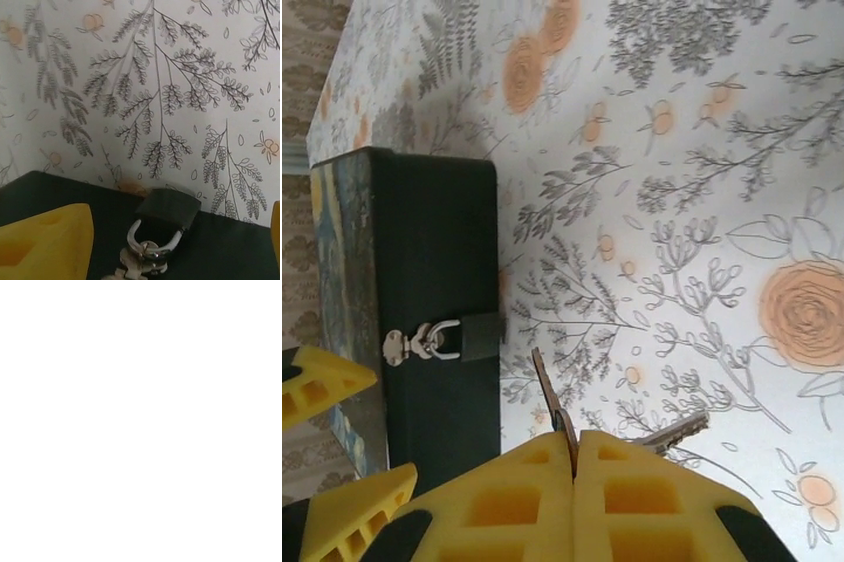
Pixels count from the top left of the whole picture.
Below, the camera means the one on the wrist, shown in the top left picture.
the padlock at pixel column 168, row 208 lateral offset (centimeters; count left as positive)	+0.6
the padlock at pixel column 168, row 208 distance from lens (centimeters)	17.3
